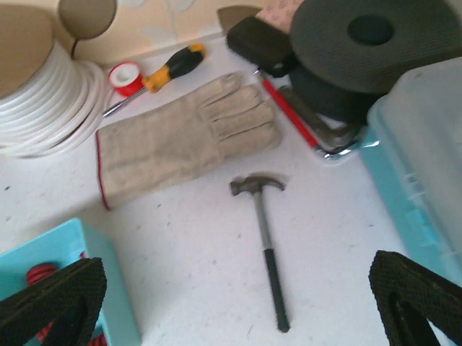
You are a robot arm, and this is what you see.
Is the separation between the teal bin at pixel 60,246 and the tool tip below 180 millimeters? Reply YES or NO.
NO

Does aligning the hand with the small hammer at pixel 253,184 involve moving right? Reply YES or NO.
YES

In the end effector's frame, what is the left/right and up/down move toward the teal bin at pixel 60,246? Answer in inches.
Move 7.5 inches left and 5.5 inches down.

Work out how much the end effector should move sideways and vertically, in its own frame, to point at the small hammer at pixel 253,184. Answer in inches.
It's 0.9 inches right and 3.6 inches down.

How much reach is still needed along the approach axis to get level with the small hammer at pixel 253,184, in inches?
8.8 inches from the fingertips.

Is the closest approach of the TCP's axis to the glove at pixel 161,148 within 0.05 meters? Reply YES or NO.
NO

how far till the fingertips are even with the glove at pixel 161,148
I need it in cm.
I'd say 27.0 centimeters.

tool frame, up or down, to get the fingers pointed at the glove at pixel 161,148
It's down.

